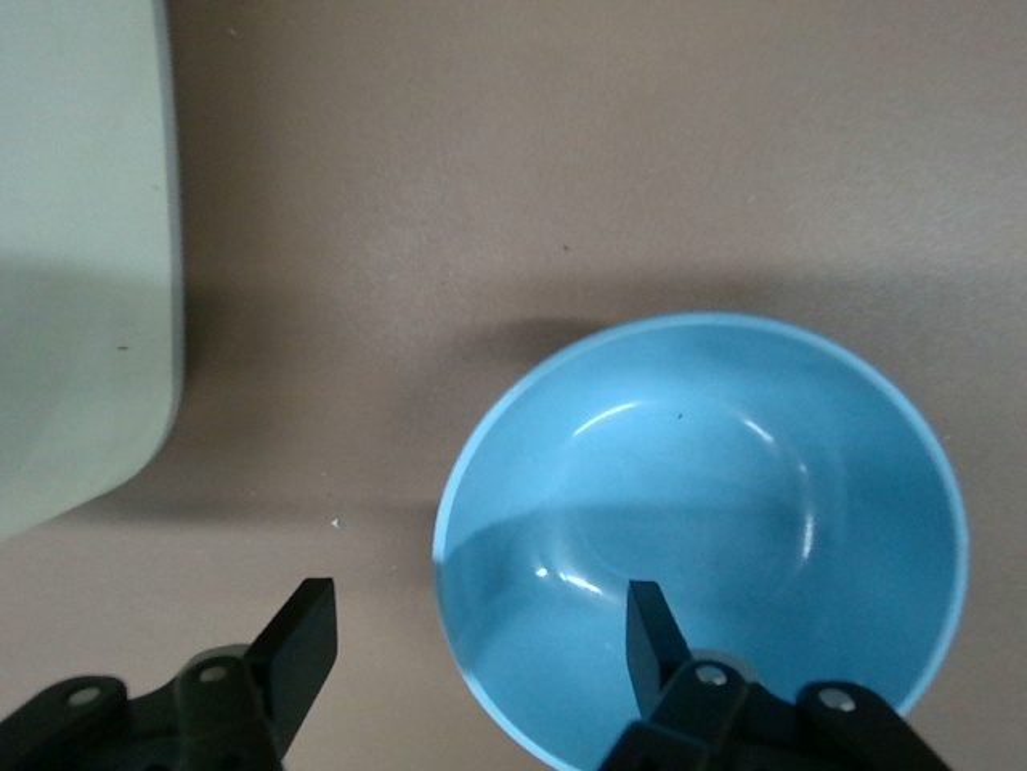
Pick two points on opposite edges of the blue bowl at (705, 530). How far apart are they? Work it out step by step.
Real size ≈ 13.7 cm
Opposite edges: (436, 577), (956, 485)
Apparent size = √((956 - 436)² + (577 - 485)²) = 528 px
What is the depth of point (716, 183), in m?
0.198
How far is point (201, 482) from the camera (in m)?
0.222
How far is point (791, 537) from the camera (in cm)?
20.1
